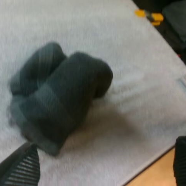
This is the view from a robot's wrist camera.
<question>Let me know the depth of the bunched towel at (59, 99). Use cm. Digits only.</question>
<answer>34.9</answer>
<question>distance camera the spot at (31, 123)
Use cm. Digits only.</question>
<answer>35.7</answer>
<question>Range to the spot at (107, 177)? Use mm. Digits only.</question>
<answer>390</answer>
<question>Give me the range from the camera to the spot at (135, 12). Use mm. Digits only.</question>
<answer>743</answer>
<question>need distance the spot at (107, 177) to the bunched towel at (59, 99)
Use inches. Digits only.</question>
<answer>6.2</answer>
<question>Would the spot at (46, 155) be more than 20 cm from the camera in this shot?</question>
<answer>yes</answer>
